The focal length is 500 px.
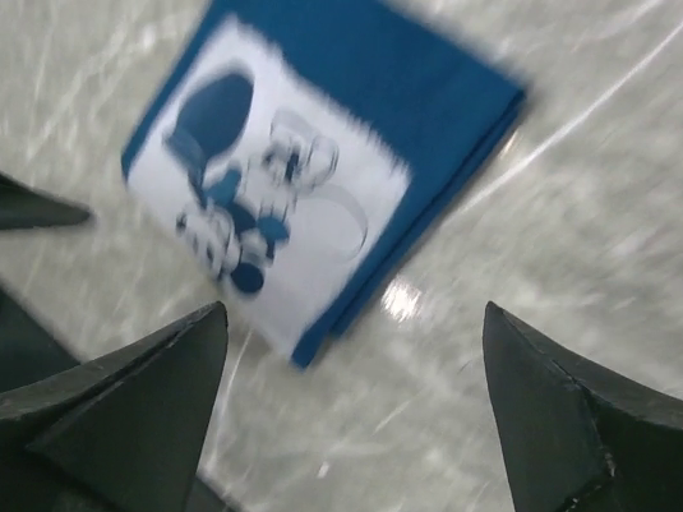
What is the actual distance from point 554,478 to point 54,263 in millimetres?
463

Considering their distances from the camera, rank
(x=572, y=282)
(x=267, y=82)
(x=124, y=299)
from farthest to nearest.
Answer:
(x=124, y=299) > (x=267, y=82) > (x=572, y=282)

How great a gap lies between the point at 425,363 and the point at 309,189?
12.8 centimetres

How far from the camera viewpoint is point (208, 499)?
0.383m

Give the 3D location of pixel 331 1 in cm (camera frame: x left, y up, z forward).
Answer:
(0.6, 15.0, 29.6)

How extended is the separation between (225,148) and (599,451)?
0.296m

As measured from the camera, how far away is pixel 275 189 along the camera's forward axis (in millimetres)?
316

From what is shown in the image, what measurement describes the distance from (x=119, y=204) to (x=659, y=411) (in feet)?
1.354

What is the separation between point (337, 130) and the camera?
30.0 cm

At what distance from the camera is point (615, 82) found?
0.830ft

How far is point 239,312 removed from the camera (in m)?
0.364

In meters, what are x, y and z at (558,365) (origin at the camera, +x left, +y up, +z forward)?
(-0.042, -0.021, 0.095)

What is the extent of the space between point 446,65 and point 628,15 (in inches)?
3.78

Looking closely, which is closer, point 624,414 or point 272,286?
point 624,414

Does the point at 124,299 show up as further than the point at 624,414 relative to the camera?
Yes

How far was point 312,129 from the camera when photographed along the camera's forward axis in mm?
305

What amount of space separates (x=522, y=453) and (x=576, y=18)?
0.244m

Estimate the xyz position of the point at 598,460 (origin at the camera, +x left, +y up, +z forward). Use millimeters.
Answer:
(-38, -30, 71)

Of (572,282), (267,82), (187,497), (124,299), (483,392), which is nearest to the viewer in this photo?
(187,497)

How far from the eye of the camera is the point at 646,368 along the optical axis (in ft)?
0.827

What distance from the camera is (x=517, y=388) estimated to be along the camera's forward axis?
0.111m

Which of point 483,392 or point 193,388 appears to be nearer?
point 193,388

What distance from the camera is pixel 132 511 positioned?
3.72 inches
